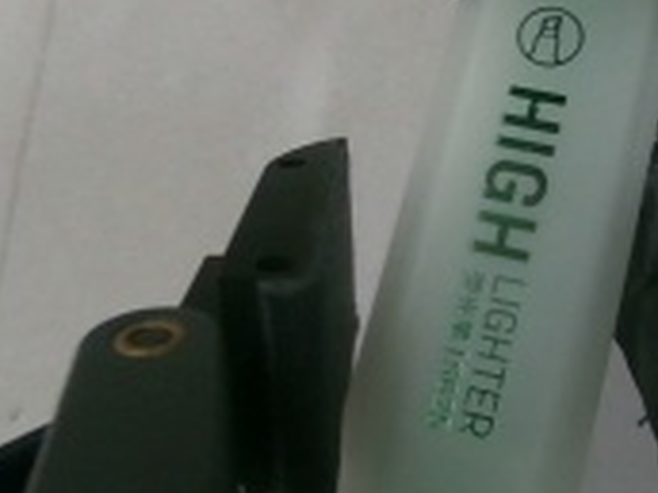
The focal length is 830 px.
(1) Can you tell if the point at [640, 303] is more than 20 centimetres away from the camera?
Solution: Nope.
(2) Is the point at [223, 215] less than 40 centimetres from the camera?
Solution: Yep.
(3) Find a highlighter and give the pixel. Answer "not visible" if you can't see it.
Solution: [518, 269]
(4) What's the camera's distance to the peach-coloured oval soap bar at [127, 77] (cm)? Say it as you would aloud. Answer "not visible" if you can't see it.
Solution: not visible
